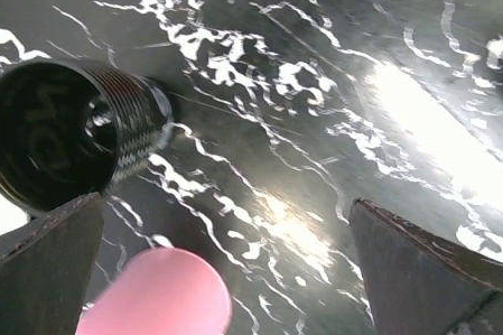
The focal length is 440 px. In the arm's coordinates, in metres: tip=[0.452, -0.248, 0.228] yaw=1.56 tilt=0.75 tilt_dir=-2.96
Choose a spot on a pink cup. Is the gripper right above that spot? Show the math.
Pink cup: at (156, 326)
Where the gripper would land: (271, 140)
Error right in the picture ≈ -0.064 m
Error up in the picture ≈ -0.114 m
Picture right, in the arm's axes = (cos(yaw), sin(yaw)) = (cos(1.56), sin(1.56)) = (0.011, 1.000)
Picture up, in the arm's axes = (-sin(yaw), cos(yaw)) = (-1.000, 0.011)
Move = error right · picture right + error up · picture up = -0.064 · (0.011, 1.000) + (-0.114) · (-1.000, 0.011) = (0.113, -0.065) m
Goal = tip + move = (0.452, -0.248) + (0.113, -0.065) = (0.565, -0.313) m
Length of the move = √(0.113² + (-0.065)²) = 0.130 m
Lined up (within 0.02 m)? 0.130 ≥ 0.02, so no
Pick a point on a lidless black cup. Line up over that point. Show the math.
Lidless black cup: at (66, 129)
Where the gripper would land: (271, 140)
Error right in the picture ≈ -0.142 m
Error up in the picture ≈ 0.010 m
Picture right, in the arm's axes = (cos(yaw), sin(yaw)) = (cos(1.56), sin(1.56)) = (0.011, 1.000)
Picture up, in the arm's axes = (-sin(yaw), cos(yaw)) = (-1.000, 0.011)
Move = error right · picture right + error up · picture up = -0.142 · (0.011, 1.000) + 0.010 · (-1.000, 0.011) = (-0.012, -0.142) m
Goal = tip + move = (0.452, -0.248) + (-0.012, -0.142) = (0.440, -0.390) m
Length of the move = √((-0.012)² + (-0.142)²) = 0.143 m
Already lined up (within 0.02 m)? 0.143 ≥ 0.02, so no
